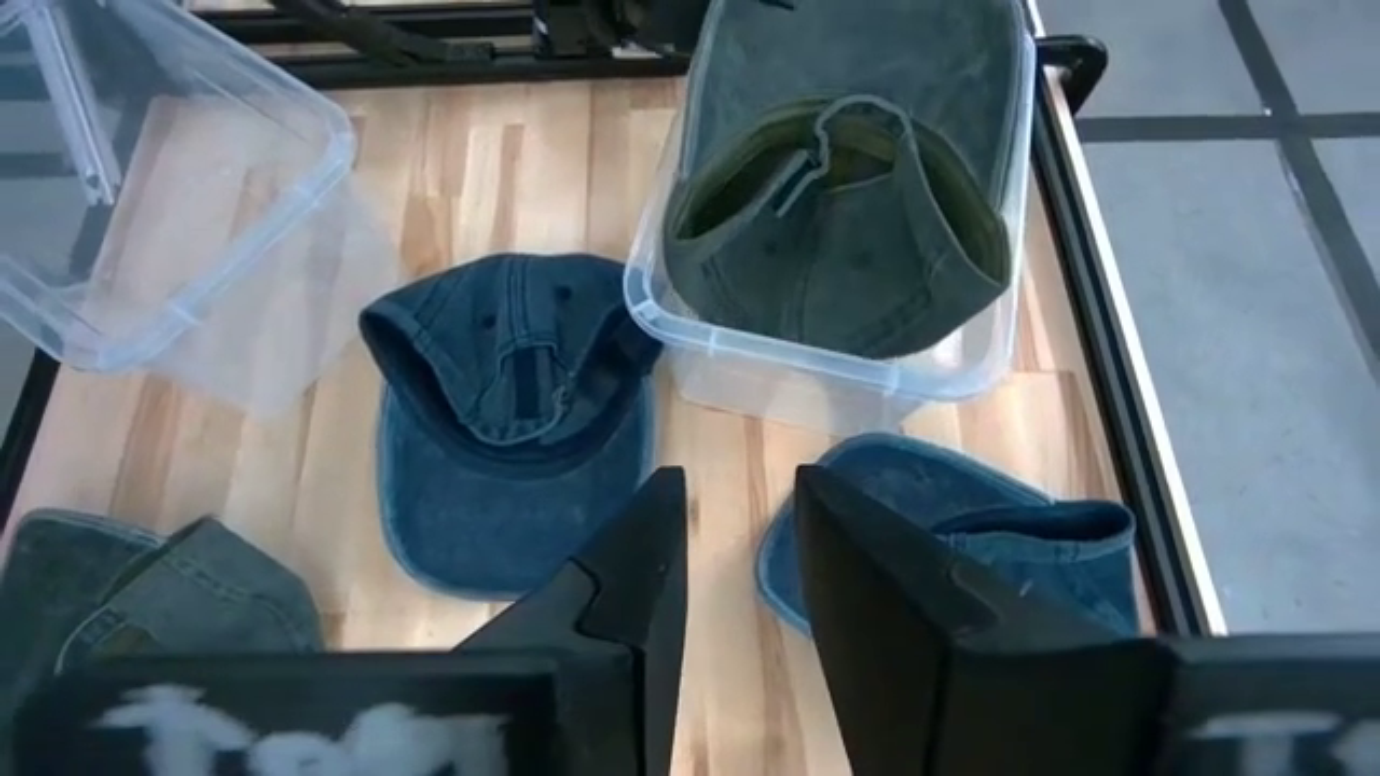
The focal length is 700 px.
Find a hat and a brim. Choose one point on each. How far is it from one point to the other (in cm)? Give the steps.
Hat: at (514, 354), depth: about 47.0 cm
Brim: at (486, 529), depth: about 43.4 cm
Gap in the image plane: about 11.0 cm
Depth gap = 47.0 - 43.4 = 3.6 cm
Total distance = sqrt(gap in the image plane^2 + depth gap^2) = sqrt(11.0^2 + 3.6^2) = 11.6 cm
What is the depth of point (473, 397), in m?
0.463
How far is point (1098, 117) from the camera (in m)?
1.604
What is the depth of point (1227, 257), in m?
1.450
